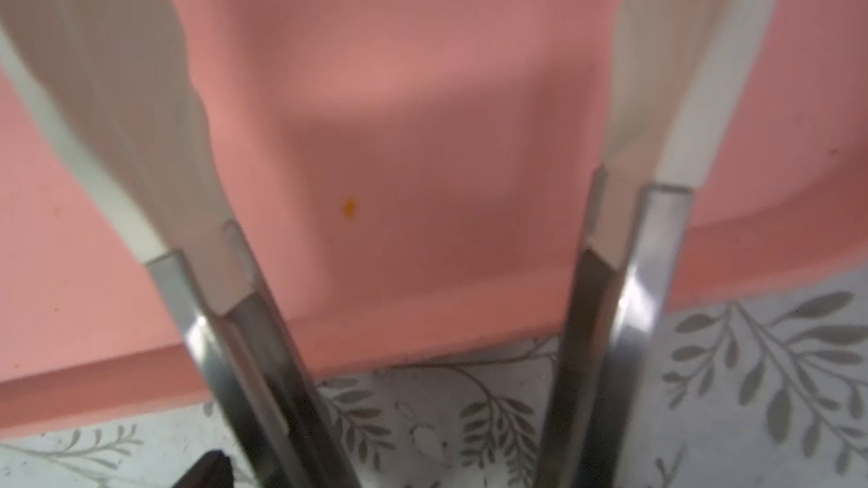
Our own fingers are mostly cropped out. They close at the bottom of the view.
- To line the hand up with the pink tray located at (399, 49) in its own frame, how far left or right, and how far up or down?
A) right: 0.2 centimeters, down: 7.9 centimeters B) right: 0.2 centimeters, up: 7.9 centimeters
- B
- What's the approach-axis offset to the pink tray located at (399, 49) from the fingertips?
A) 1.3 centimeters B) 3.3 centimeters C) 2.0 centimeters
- B
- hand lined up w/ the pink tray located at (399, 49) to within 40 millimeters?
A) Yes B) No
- B
